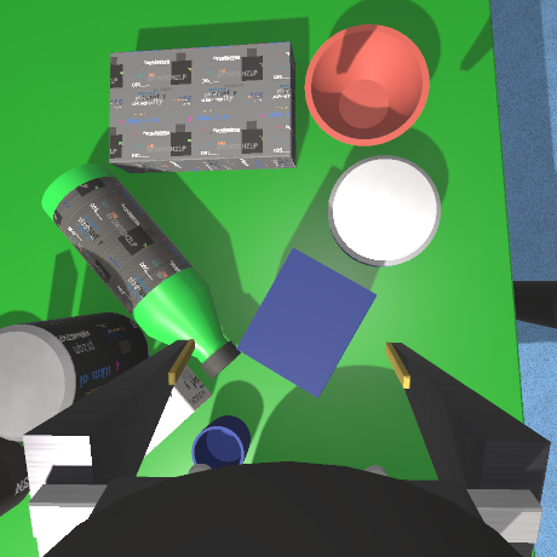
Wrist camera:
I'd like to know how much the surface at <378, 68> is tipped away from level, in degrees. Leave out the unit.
55
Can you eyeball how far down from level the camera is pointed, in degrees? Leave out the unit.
81
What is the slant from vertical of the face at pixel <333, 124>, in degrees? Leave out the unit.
32
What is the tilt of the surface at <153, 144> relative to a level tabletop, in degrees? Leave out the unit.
0
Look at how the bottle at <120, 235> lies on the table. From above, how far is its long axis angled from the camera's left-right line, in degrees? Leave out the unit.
48
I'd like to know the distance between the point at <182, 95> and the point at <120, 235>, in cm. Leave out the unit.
12.3
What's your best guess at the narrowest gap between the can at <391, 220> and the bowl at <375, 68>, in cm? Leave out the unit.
0.9
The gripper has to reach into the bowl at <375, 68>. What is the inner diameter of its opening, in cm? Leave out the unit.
8.2
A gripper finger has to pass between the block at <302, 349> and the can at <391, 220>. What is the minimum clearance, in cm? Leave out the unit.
1.6
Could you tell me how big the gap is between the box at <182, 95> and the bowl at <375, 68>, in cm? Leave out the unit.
1.4
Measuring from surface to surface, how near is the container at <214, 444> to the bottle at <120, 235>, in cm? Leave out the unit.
3.7
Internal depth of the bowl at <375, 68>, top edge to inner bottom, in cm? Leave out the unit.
3.4
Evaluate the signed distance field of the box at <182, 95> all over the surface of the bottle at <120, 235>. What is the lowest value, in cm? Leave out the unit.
0.5
